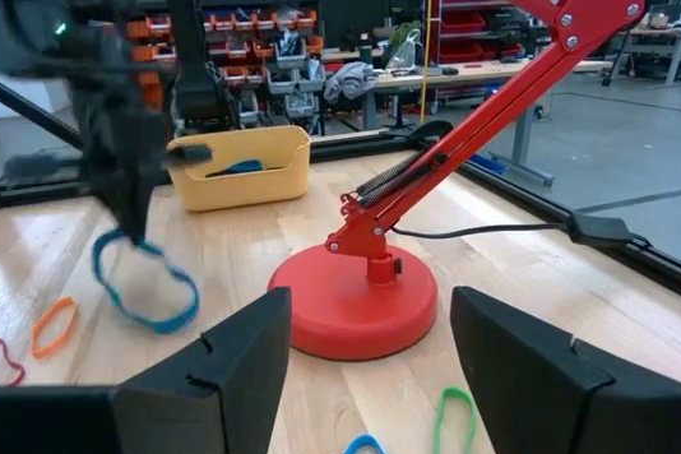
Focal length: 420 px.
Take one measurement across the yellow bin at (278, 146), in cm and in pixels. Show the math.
Real span ≈ 18.5 cm
Edges: (171, 176), (309, 160)
Span in the image = √((309 - 171)² + (176 - 160)²) = 139 px
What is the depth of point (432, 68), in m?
2.359
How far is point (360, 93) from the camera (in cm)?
220.4
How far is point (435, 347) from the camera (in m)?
0.313
